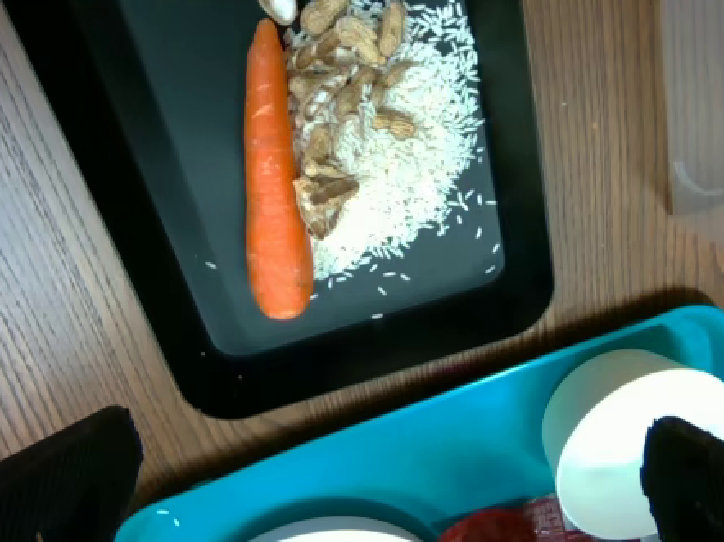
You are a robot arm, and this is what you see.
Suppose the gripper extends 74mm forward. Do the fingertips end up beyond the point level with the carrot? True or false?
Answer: false
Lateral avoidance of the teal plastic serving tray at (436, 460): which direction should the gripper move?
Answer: left
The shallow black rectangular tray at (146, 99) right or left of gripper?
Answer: left
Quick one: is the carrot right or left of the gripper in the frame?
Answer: left
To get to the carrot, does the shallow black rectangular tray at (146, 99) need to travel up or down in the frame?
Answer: down
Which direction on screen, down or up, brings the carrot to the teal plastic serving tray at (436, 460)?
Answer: down
